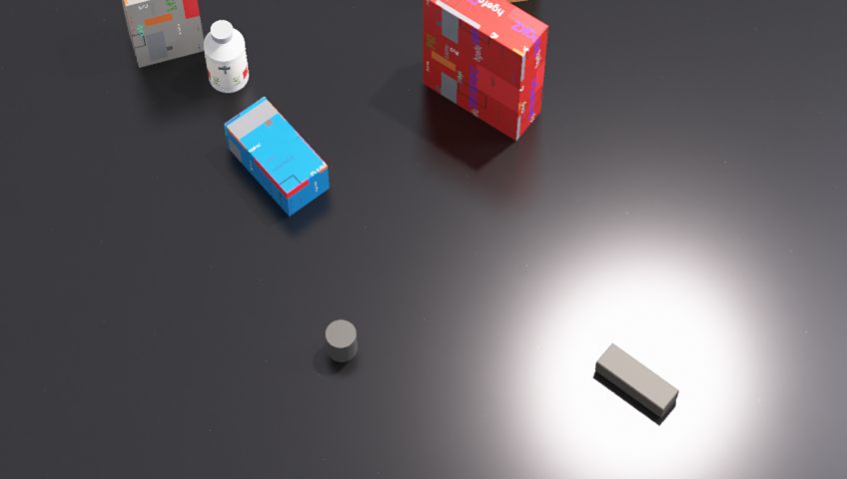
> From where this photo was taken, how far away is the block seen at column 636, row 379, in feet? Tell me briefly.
About 9.1 ft.
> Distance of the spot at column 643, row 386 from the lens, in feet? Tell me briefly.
Depth: 9.1 ft.
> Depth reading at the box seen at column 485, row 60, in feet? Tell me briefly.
Looks like 9.3 ft.
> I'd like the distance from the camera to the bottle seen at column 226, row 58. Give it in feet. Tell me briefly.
Somewhere near 9.6 ft.
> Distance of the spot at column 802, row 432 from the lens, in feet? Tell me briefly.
Approximately 9.1 ft.
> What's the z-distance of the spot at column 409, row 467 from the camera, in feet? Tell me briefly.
Depth: 9.0 ft.
